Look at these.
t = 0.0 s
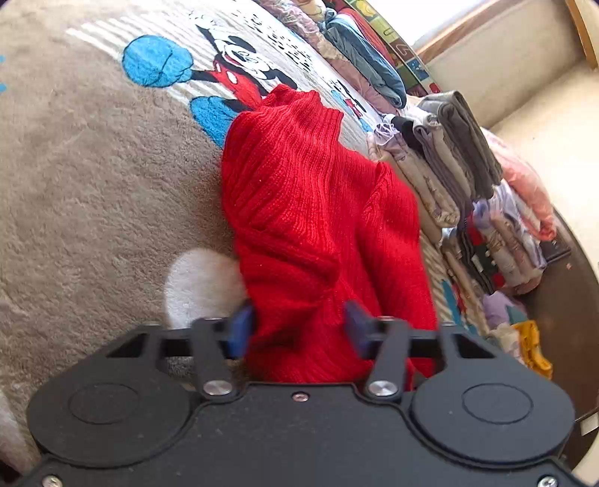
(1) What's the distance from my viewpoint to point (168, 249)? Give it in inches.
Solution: 5.5
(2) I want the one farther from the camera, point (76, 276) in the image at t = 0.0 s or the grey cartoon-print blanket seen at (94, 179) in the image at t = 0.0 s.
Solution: grey cartoon-print blanket seen at (94, 179) in the image at t = 0.0 s
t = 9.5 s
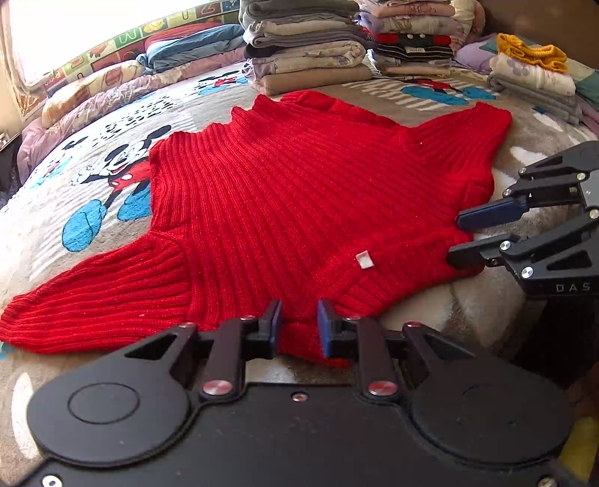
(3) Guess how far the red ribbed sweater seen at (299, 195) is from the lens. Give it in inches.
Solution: 9.1
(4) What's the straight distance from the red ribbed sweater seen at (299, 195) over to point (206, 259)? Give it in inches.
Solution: 3.6
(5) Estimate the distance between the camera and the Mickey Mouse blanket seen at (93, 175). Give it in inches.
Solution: 15.7
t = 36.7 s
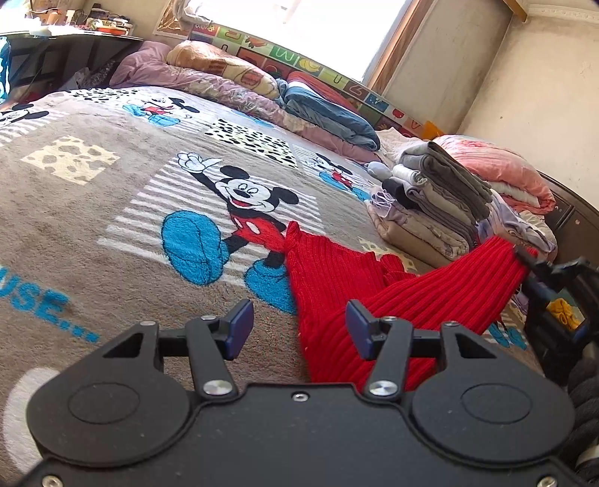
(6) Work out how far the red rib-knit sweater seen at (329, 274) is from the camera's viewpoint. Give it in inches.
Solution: 13.9
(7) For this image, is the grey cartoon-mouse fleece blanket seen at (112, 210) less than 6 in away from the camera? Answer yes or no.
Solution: No
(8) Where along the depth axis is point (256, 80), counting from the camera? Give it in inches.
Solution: 47.0
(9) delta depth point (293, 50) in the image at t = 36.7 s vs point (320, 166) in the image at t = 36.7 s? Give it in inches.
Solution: 20.4
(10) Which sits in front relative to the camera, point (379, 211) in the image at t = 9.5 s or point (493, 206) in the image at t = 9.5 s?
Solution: point (493, 206) in the image at t = 9.5 s
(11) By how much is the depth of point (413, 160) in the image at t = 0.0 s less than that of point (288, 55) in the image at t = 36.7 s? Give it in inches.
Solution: 36.0
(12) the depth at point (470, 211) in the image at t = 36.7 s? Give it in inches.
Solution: 23.2
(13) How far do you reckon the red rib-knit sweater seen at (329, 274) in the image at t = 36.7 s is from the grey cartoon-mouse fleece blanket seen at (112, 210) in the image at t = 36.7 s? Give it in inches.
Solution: 11.0
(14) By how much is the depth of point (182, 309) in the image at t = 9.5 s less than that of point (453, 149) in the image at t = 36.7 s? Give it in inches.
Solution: 36.5
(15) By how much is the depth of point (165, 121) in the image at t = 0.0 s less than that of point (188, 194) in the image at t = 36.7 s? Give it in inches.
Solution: 8.2
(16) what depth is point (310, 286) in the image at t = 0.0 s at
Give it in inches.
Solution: 5.5
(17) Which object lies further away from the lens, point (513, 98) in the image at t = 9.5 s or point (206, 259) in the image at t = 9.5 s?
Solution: point (513, 98) in the image at t = 9.5 s
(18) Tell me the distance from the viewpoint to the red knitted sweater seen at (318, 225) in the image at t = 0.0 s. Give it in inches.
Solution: 6.1
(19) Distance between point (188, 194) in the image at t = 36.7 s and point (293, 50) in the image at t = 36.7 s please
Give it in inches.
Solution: 58.7
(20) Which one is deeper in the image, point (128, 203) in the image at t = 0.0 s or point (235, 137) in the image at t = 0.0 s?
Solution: point (235, 137) in the image at t = 0.0 s
